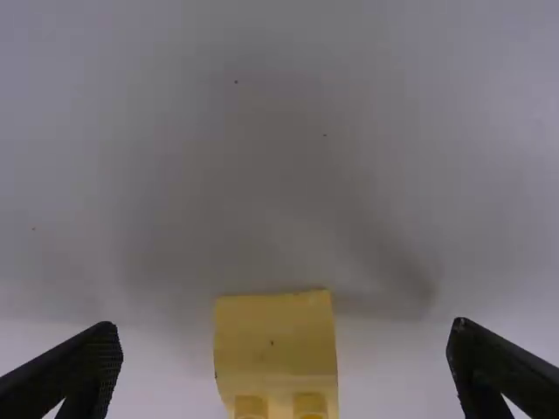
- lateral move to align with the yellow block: left: 0.2 cm
